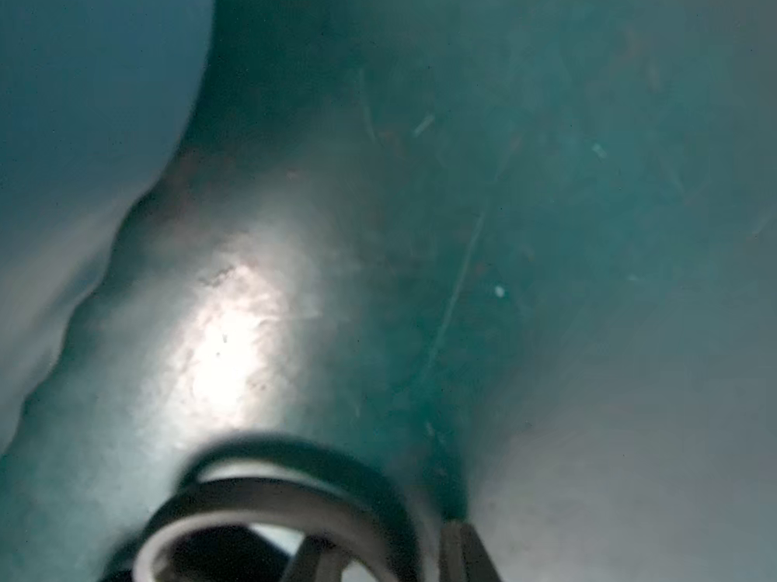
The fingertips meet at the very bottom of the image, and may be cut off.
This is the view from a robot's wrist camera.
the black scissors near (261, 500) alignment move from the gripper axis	left by 1.8 centimeters, up by 1.5 centimeters
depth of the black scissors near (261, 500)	8.9 centimeters
